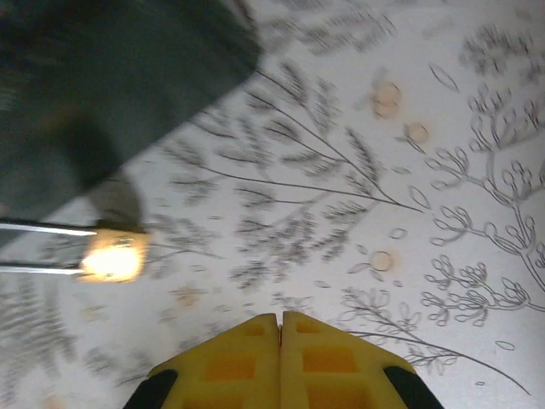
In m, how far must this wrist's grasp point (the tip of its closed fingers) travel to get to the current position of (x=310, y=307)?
0.062

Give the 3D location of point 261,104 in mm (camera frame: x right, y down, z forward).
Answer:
(-6, -44, 148)

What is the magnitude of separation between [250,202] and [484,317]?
0.110 meters

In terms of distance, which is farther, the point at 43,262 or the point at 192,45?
the point at 43,262

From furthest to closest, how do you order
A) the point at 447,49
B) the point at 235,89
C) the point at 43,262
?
the point at 43,262 > the point at 235,89 > the point at 447,49

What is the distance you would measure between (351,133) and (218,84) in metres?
0.062

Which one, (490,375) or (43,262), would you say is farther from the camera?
(43,262)

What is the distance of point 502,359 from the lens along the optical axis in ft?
0.442

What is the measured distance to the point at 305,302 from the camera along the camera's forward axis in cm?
15.3

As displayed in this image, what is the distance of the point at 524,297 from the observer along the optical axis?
0.130 meters

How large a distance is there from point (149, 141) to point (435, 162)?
0.128m

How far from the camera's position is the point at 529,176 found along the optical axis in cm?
12.5

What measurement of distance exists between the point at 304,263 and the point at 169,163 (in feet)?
0.265

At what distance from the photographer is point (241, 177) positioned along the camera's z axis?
154 mm

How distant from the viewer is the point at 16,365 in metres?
0.203

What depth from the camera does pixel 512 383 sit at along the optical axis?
0.442ft

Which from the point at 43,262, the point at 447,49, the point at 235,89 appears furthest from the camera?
the point at 43,262

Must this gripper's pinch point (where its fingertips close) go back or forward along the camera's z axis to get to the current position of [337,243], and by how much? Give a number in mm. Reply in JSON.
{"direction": "forward", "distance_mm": 53}

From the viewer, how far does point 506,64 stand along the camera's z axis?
0.404 feet

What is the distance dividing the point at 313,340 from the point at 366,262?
0.077m

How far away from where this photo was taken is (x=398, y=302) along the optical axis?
0.143 meters

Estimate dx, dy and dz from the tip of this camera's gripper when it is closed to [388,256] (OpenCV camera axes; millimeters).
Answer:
(47, -13, 48)

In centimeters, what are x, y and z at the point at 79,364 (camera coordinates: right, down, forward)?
(-11.4, 9.3, 19.1)

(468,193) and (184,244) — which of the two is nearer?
(468,193)

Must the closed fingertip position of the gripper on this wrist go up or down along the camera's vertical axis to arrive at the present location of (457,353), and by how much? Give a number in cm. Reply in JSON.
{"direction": "down", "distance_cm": 2.7}

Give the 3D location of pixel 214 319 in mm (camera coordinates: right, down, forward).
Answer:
(-30, 58, 166)

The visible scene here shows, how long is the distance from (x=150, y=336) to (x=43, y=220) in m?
0.088
